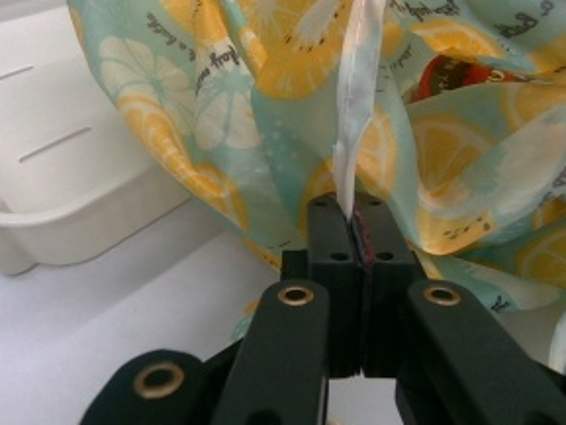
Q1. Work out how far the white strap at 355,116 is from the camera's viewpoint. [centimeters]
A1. Approx. 9.4 centimeters

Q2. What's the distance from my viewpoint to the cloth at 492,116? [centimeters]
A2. Approx. 11.9 centimeters

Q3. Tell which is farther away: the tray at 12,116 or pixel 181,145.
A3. The tray at 12,116

